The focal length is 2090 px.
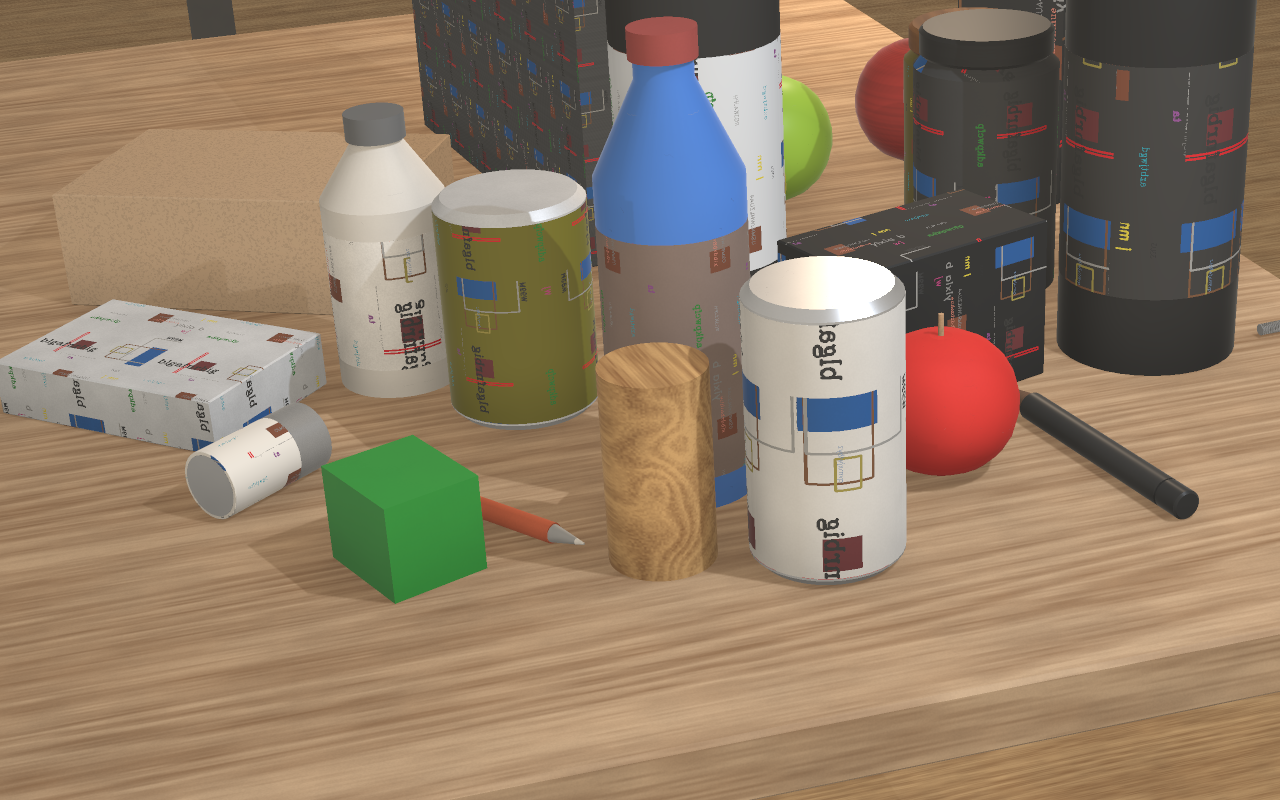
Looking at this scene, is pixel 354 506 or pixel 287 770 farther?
pixel 354 506

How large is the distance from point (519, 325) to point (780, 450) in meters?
0.195

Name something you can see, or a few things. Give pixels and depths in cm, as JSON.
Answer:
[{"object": "box", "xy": [160, 374], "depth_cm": 102.2}, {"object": "cylinder", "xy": [657, 460], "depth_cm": 84.3}]

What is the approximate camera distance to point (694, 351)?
0.861 meters

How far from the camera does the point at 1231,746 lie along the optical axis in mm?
1995

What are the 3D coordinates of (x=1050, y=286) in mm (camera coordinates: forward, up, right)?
(1137, 62, 224)

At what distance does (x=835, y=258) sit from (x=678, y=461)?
0.345 ft

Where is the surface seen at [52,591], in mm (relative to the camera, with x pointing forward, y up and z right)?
(888, -81, -250)

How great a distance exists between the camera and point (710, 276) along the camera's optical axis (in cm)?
87.9

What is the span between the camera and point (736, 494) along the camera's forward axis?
92.7 centimetres

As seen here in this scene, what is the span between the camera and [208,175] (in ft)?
3.881

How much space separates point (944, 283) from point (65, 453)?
43.1cm

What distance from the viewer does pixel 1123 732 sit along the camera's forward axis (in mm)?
2027

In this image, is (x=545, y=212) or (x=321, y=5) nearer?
(x=545, y=212)

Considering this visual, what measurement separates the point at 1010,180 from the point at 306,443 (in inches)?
15.31

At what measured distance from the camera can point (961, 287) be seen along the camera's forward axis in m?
0.984

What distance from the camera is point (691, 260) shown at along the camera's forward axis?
2.863ft

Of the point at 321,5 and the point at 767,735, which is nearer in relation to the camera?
the point at 767,735
